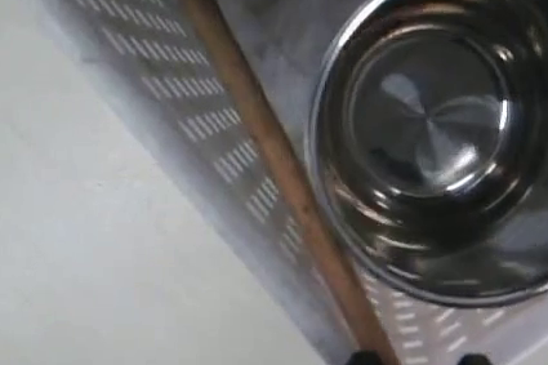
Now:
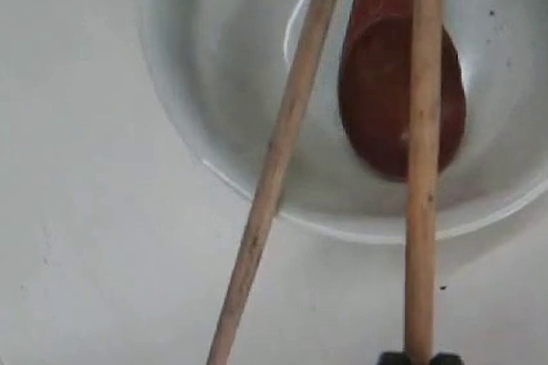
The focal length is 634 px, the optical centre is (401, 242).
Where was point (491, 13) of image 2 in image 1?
out of view
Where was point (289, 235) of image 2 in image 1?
out of view
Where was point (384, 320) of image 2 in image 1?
out of view
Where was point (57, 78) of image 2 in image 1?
out of view
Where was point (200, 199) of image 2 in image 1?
out of view
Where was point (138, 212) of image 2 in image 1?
out of view
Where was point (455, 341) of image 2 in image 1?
out of view
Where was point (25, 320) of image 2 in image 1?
out of view
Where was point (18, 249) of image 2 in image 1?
out of view
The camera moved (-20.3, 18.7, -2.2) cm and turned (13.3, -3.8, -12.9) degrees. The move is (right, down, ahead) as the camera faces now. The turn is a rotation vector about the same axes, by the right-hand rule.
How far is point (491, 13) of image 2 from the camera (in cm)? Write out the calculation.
In image 1: out of view, so can't triangulate
Depth ≈ 22.2 cm
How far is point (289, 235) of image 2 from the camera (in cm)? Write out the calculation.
In image 1: out of view, so can't triangulate
Depth ≈ 21.8 cm
